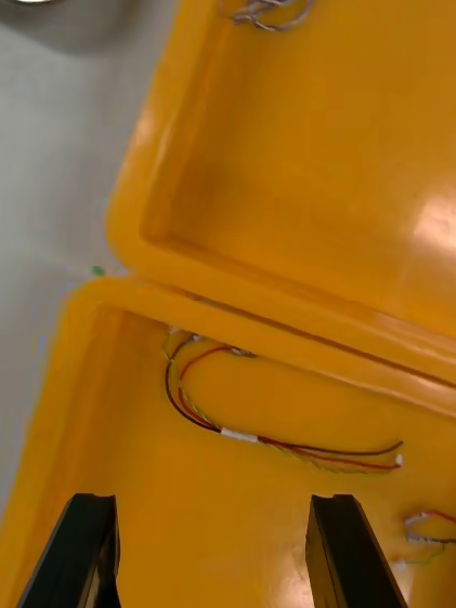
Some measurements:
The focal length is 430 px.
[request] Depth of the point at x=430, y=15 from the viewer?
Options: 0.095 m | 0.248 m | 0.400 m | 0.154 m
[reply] 0.248 m
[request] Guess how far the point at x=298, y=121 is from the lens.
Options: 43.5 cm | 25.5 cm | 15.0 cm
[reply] 25.5 cm
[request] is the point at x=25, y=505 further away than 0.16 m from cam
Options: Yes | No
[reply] Yes
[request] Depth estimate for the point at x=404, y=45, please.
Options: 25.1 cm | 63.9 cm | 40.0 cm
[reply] 25.1 cm
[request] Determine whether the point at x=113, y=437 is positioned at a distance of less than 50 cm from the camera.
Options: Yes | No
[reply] Yes
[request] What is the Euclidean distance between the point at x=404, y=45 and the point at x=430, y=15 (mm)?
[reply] 22 mm
